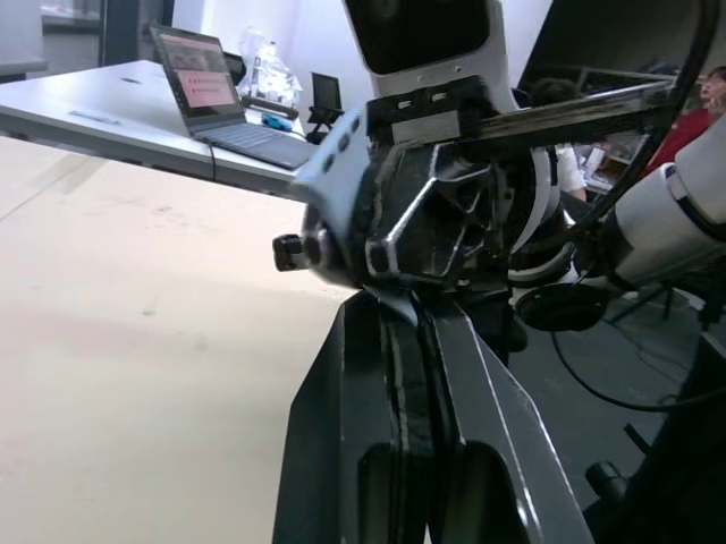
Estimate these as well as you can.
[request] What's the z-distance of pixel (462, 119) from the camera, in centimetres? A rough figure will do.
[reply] The estimated depth of pixel (462, 119) from the camera is 13 centimetres.
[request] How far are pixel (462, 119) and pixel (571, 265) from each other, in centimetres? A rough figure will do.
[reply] The Euclidean distance from pixel (462, 119) to pixel (571, 265) measures 22 centimetres.
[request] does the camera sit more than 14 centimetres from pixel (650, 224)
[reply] Yes
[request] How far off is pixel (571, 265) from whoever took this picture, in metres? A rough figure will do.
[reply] Along the camera's viewing axis, pixel (571, 265) is 0.31 metres out.
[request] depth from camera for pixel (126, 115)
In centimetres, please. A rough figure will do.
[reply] From the viewpoint of this photo, pixel (126, 115) is 96 centimetres away.
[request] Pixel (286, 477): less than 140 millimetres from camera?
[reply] Yes
